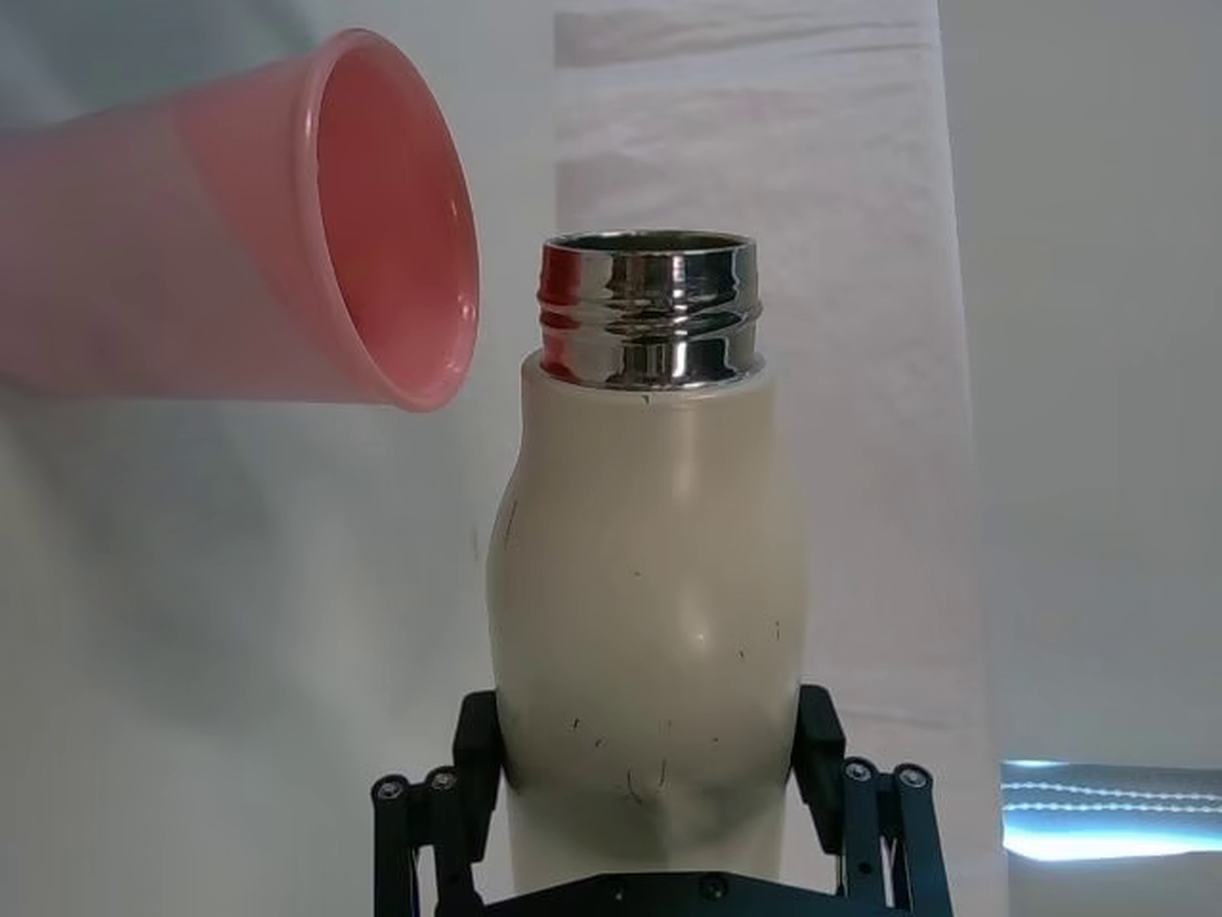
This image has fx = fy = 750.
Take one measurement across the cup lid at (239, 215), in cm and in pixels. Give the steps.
Physical size ~ 5.6 cm
Edge pixels: (239, 77), (239, 398)
Size in the image = 398 - 77 = 321 px
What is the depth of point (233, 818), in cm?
20.6
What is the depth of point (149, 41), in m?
0.191
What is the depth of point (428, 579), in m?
0.336
